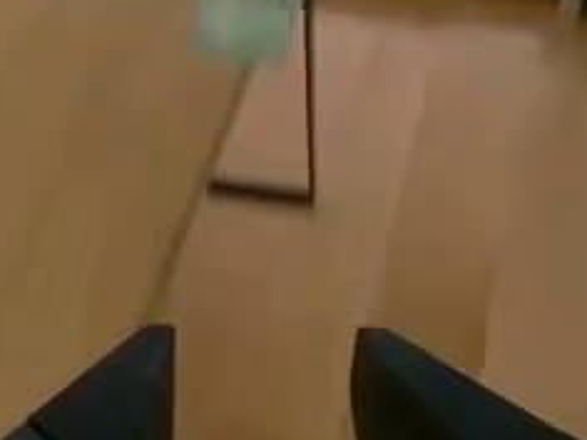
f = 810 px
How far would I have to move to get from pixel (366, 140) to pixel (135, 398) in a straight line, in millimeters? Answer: About 354 millimeters
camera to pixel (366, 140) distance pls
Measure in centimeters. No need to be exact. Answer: About 42 centimeters
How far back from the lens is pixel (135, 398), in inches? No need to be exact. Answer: About 3 inches
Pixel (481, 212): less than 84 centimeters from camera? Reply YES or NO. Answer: YES
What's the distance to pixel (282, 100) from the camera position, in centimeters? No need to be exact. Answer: About 44 centimeters
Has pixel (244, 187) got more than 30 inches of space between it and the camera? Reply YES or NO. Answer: NO
